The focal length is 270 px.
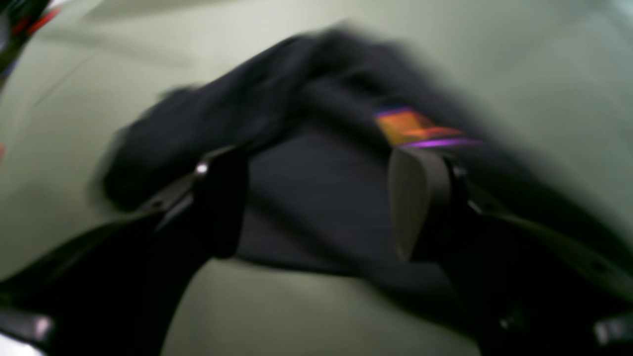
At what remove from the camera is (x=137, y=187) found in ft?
0.86

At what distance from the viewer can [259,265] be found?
223 mm

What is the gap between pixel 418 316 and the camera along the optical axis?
18.7 cm

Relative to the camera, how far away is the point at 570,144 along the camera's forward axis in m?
0.24

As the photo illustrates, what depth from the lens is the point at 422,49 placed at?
33.4 cm

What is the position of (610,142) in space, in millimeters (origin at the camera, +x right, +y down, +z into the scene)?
(257, -35, 235)

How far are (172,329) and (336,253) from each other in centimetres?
14.0

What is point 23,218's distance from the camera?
10.85 inches

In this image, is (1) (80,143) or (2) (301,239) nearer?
(2) (301,239)

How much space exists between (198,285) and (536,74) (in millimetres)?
397

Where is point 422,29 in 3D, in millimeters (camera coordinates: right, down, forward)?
(133, -201, 354)

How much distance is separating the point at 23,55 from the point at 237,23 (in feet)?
1.23

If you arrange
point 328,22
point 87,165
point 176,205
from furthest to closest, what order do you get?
1. point 328,22
2. point 87,165
3. point 176,205

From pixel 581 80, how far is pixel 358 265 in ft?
0.99

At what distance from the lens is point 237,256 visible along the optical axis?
0.747 ft

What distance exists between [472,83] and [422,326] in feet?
0.83

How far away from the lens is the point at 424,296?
0.622 ft

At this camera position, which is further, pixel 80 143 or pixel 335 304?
pixel 80 143

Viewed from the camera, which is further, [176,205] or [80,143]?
[80,143]

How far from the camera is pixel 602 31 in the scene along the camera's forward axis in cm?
31.1

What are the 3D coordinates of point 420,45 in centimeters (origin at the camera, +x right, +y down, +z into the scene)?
(12.5, -17.2, 33.8)

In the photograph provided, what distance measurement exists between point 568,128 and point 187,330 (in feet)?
1.23

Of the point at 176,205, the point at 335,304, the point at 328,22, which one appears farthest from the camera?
the point at 328,22
